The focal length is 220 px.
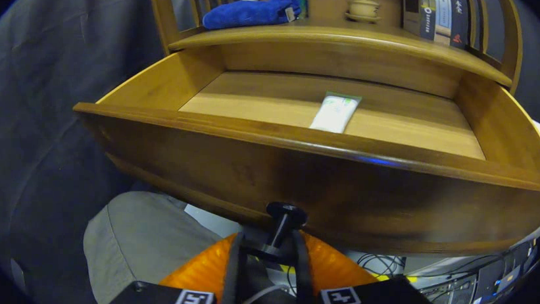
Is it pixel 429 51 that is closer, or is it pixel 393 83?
pixel 429 51

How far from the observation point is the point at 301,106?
306mm

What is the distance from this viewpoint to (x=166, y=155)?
13.6cm

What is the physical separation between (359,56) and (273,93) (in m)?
0.169

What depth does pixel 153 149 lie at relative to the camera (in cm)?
13.8

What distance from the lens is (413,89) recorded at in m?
0.315

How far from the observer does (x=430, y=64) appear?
26.1 cm

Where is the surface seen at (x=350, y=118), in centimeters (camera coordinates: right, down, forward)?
(10.8, -5.1, 27.3)

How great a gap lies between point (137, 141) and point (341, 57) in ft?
1.119

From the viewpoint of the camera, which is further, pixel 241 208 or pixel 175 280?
pixel 241 208

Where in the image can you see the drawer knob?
(285,214)

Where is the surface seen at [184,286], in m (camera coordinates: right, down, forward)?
(-0.037, 0.067, 0.070)

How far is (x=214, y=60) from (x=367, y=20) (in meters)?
0.352

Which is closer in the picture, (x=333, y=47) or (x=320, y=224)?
(x=320, y=224)

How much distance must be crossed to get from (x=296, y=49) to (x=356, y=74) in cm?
11.9

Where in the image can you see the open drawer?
(302,170)

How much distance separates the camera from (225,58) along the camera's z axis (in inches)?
16.10

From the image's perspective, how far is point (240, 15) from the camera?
12.58 inches

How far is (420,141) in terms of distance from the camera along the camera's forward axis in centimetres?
22.8
